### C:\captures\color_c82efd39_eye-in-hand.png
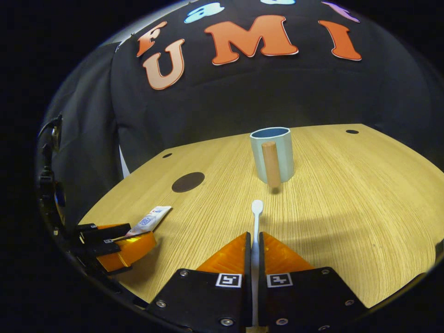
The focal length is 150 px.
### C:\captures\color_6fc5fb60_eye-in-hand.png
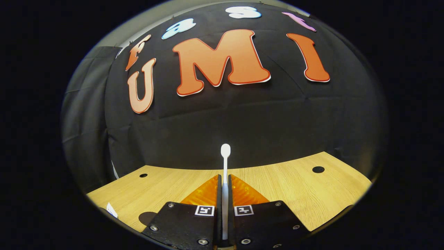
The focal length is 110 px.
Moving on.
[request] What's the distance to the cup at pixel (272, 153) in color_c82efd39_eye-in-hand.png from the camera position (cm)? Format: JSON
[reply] {"estimate_cm": 20.3}
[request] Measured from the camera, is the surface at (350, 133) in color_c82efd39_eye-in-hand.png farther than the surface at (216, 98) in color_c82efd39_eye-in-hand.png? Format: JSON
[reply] {"estimate": false}
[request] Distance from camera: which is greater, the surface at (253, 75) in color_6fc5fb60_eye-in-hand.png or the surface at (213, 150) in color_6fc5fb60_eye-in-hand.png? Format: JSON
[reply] {"estimate": "surface at (213, 150) in color_6fc5fb60_eye-in-hand.png"}
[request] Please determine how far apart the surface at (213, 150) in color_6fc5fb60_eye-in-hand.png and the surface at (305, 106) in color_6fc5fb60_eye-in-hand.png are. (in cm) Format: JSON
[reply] {"estimate_cm": 41.9}
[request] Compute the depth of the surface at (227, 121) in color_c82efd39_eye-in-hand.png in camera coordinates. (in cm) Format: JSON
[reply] {"estimate_cm": 64.5}
